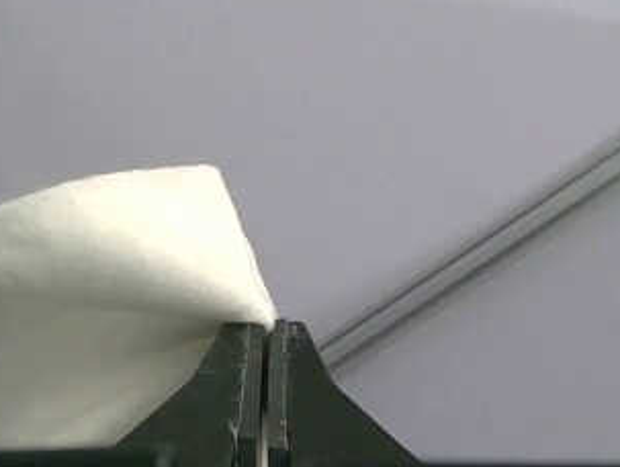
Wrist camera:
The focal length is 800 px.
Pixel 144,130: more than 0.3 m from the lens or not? yes
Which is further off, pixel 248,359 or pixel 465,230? pixel 465,230
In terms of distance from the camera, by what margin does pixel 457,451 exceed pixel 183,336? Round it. 0.52 m
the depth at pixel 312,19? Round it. 0.61 m
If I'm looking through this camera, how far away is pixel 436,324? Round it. 0.72 m
